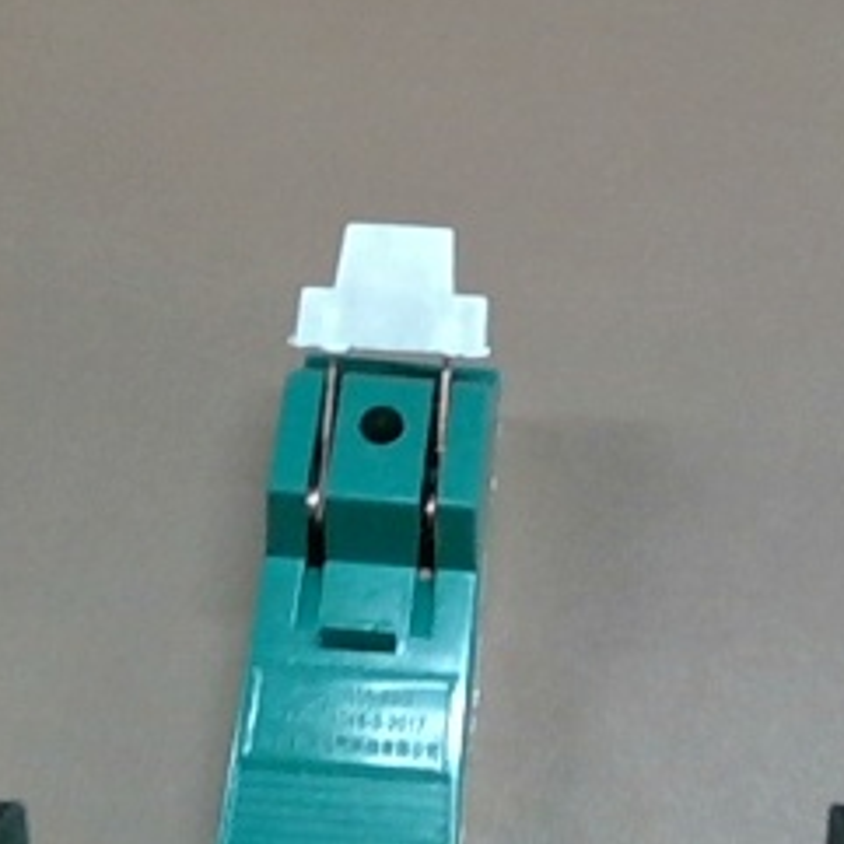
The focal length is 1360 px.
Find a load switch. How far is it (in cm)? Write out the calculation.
Location: (369, 653)
Endpoints: (261, 589), (477, 610)
Apparent size = sqrt((477 - 261)^2 + (610 - 589)^2) = 217 px
Physical size: about 4.2 cm
Depth = focal length * physical size / apparent size = 1360 * 4.2 / 217 = 26.3 cm
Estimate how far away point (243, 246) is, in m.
0.34
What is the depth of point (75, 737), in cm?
27.8
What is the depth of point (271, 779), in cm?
24.7
